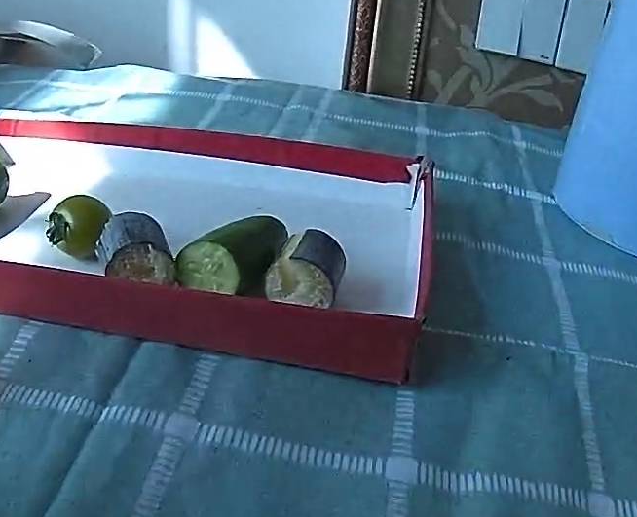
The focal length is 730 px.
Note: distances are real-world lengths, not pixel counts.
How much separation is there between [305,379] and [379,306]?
7.1 cm

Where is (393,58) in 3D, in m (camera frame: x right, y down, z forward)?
(0.081, -0.210, 0.742)

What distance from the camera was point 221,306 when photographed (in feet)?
1.017

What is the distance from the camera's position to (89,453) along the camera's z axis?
0.860 ft

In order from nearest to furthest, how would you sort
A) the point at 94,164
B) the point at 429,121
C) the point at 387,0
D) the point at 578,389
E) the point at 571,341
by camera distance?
the point at 578,389, the point at 571,341, the point at 94,164, the point at 429,121, the point at 387,0

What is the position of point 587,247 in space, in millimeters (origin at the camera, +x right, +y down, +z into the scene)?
(185, -12, 479)

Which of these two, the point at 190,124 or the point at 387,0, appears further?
the point at 387,0

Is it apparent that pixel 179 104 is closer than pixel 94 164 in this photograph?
No

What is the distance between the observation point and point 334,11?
810mm

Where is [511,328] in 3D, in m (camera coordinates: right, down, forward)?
(0.103, 0.035, 0.377)

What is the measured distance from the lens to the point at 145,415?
0.935ft

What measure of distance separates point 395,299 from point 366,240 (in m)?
0.059

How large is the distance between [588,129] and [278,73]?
0.448 metres

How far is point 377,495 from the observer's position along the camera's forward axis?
0.865ft

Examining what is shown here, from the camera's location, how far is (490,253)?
446mm

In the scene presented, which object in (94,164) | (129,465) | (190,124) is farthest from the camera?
(190,124)

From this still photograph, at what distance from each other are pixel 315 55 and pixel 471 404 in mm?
609

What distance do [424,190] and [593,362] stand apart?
0.146 metres

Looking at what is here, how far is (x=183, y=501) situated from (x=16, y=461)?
0.224 feet

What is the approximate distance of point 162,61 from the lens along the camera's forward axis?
870mm

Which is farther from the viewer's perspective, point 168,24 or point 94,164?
point 168,24

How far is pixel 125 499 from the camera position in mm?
246

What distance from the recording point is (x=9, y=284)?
31.9 cm
